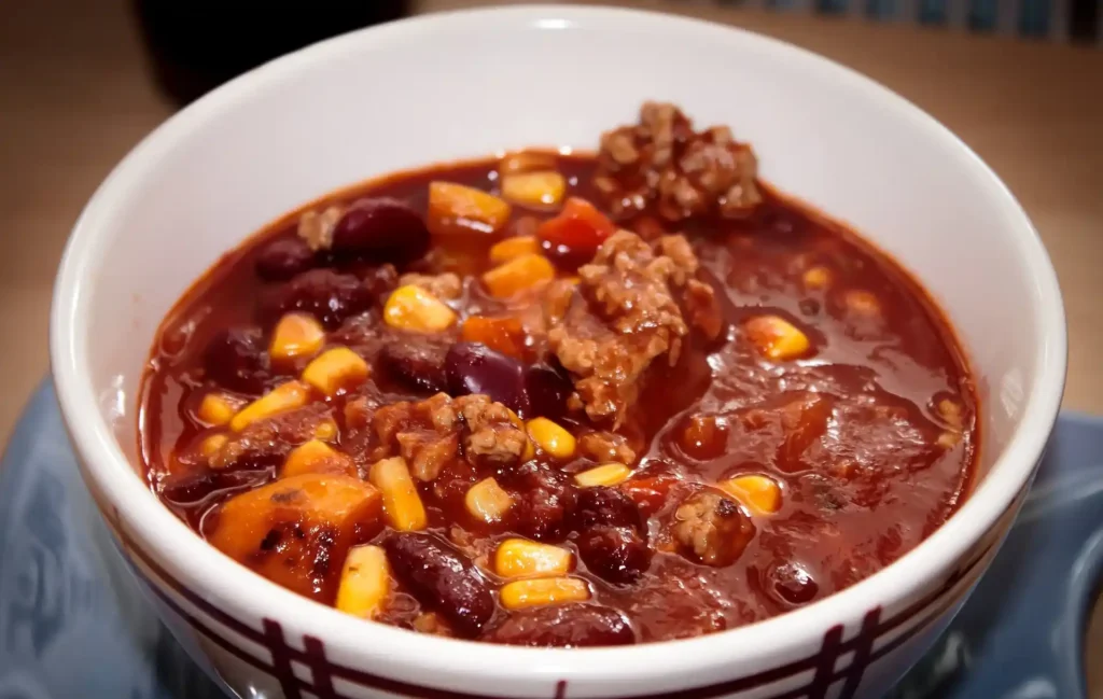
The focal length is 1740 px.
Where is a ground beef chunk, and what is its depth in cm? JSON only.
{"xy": [623, 321], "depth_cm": 23.6}
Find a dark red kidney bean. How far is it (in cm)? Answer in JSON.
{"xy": [563, 627], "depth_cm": 19.2}
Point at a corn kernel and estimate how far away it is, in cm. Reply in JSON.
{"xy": [543, 592], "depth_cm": 20.1}
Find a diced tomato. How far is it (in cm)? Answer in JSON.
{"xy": [575, 232], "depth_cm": 26.7}
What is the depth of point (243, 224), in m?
0.265
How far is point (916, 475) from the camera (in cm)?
22.3
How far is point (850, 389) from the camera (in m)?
0.238
